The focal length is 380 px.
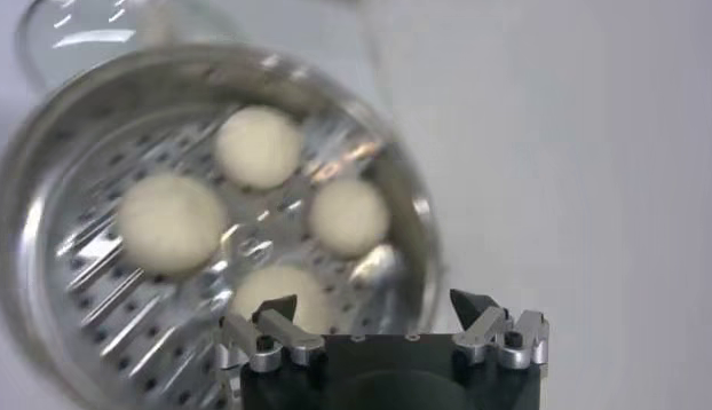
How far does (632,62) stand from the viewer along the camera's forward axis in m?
0.374

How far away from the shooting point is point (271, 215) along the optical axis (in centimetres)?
34.5

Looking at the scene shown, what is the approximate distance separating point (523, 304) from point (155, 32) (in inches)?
22.82

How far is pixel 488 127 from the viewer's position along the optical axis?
53.2 cm

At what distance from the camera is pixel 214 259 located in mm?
306

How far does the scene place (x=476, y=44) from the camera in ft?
1.810

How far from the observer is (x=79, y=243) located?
0.867ft

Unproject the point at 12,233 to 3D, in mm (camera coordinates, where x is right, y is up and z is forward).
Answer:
(-201, -16, 220)

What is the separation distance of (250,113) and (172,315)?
0.568ft

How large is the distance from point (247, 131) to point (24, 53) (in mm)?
362

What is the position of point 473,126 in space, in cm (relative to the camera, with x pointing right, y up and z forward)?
(17.2, 11.5, 55.5)

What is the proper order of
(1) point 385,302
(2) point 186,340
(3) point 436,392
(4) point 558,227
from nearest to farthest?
1. (3) point 436,392
2. (2) point 186,340
3. (1) point 385,302
4. (4) point 558,227

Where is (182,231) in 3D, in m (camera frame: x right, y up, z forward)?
(-0.121, -0.019, 0.262)

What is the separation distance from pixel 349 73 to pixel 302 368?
2.059 ft

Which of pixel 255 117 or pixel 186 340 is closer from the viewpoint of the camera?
pixel 186 340

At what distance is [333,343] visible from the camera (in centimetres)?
16.3

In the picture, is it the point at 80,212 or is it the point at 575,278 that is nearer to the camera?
the point at 80,212

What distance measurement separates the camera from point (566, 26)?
0.436 m

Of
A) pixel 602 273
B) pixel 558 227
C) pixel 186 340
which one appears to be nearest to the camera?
pixel 186 340

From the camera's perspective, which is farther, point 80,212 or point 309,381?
point 80,212

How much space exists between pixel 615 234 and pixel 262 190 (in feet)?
1.167

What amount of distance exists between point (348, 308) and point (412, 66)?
0.491 m

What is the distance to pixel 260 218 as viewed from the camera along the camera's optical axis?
339 millimetres
